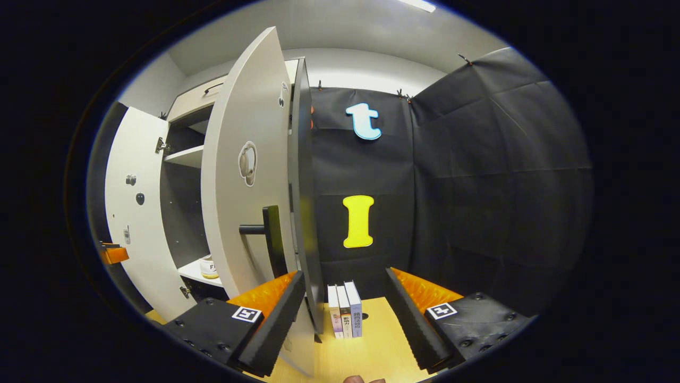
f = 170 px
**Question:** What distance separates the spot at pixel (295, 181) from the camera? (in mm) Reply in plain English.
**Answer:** The camera sees the spot at pixel (295, 181) at a depth of 357 millimeters.

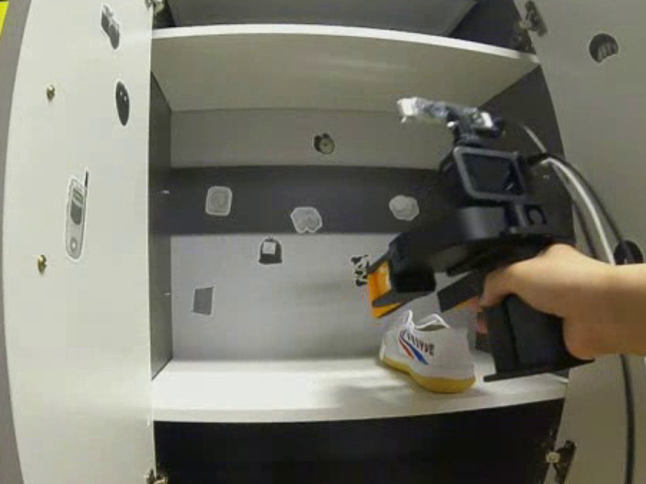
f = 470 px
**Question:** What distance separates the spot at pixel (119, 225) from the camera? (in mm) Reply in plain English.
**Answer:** The camera sees the spot at pixel (119, 225) at a depth of 311 millimeters.

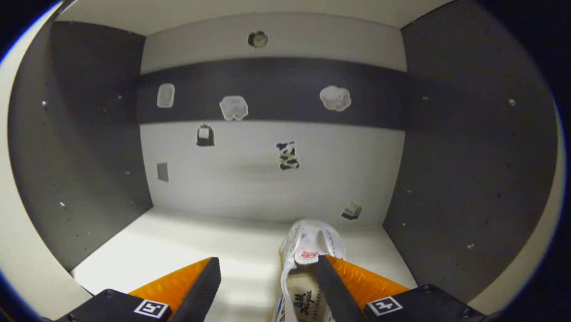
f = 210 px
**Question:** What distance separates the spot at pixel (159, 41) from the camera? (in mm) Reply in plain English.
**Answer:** The camera sees the spot at pixel (159, 41) at a depth of 274 millimeters.

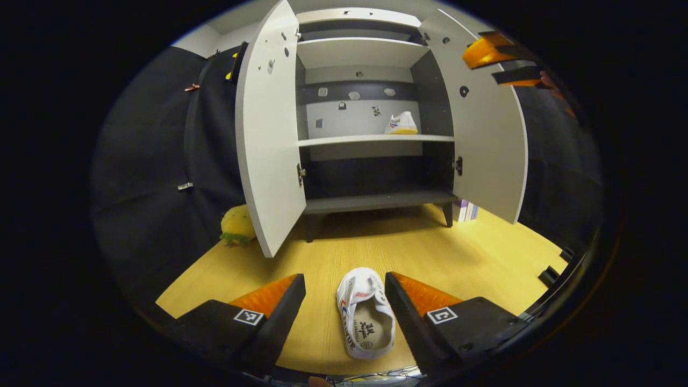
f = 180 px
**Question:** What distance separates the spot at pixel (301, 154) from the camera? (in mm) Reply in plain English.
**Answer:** The camera sees the spot at pixel (301, 154) at a depth of 480 millimeters.

